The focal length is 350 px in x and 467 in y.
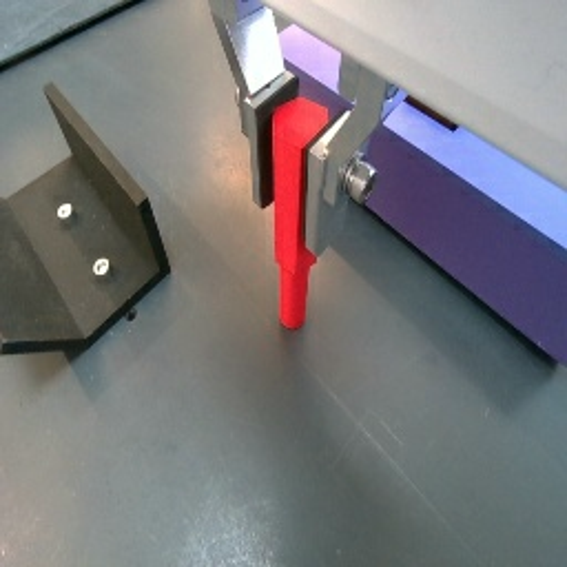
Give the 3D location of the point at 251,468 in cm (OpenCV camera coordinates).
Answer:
(-1.2, 6.7, 16.7)

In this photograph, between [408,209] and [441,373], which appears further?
[408,209]

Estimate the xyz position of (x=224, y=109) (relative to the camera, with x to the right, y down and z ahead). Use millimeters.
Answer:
(-45, -111, 294)

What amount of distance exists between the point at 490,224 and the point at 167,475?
187 millimetres

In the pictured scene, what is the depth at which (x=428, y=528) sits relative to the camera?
154mm

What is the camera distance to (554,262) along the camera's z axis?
16.0 centimetres

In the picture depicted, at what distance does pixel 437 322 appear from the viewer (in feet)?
0.656

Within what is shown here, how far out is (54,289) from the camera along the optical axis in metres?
0.204

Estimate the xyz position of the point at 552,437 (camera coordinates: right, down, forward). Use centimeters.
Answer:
(13.7, 5.8, 17.0)

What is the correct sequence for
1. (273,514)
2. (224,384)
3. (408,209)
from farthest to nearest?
(408,209), (224,384), (273,514)

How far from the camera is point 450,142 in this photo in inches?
7.38

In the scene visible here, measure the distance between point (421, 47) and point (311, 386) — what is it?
0.142m

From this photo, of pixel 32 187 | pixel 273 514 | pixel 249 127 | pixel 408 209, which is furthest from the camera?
pixel 32 187

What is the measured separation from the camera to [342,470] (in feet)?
0.543

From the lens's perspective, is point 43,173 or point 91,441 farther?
point 43,173

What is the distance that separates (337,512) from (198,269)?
0.432 feet

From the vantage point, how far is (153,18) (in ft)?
1.209

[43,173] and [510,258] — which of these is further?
[43,173]

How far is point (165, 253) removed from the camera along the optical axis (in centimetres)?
20.9

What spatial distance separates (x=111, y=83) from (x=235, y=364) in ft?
0.816

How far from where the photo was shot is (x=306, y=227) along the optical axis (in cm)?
13.9

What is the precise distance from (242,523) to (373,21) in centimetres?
15.4

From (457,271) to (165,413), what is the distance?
17.6cm
